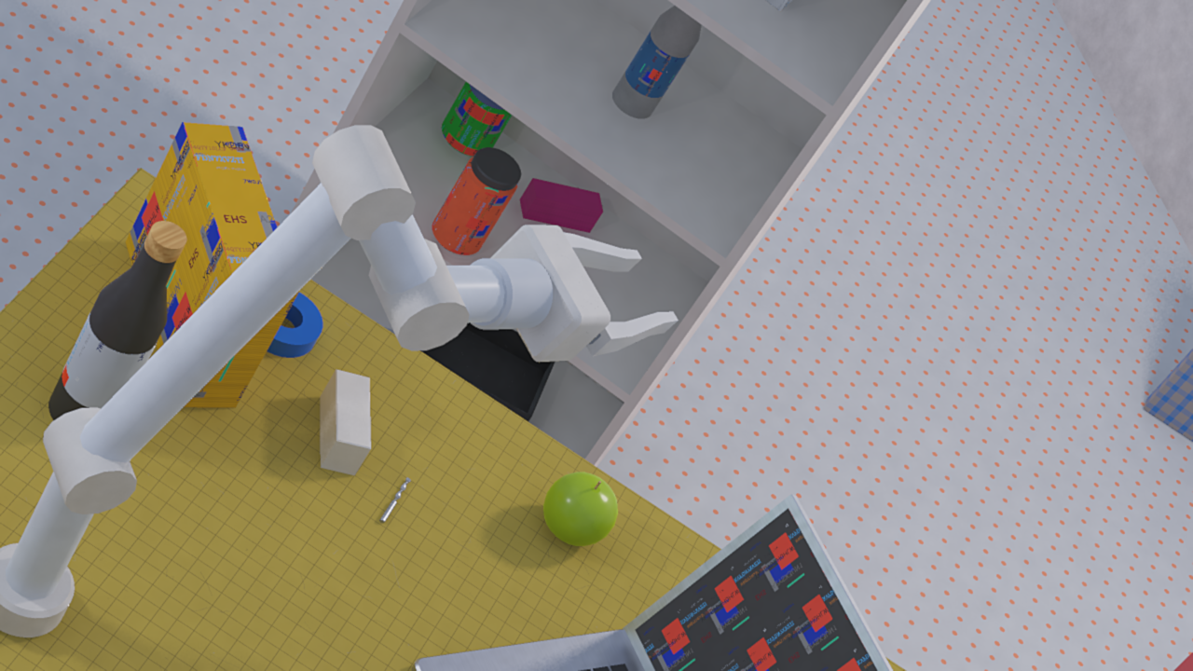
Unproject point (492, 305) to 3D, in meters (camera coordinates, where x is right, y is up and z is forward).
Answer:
(-0.076, 0.022, 1.915)

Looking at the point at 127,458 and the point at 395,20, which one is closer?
the point at 127,458

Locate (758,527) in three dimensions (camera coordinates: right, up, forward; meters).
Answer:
(0.142, -0.168, 2.281)

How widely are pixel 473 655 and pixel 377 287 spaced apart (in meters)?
0.484

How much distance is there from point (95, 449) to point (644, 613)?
23.53 inches

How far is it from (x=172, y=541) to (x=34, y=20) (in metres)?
1.922

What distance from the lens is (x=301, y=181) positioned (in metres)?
3.964

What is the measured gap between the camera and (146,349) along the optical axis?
85.05 inches

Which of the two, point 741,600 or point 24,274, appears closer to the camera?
point 741,600

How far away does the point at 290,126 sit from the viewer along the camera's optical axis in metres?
4.035

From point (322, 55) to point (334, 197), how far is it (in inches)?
95.14

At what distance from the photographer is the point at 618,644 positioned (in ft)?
7.636

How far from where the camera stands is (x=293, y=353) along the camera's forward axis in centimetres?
239.5

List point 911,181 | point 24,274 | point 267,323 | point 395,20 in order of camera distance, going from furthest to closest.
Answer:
point 911,181 > point 24,274 > point 395,20 > point 267,323

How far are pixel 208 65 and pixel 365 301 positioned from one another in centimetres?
50.1

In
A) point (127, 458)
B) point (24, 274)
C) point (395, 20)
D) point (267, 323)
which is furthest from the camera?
point (24, 274)

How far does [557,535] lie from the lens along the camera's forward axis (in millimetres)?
2376

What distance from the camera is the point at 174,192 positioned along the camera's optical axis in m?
2.307

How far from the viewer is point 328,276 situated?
12.566ft

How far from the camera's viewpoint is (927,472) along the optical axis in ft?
13.672

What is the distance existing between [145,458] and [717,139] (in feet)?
4.655

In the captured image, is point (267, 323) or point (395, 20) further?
point (395, 20)

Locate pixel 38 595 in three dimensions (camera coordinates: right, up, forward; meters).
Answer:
(-0.438, -0.204, 2.049)
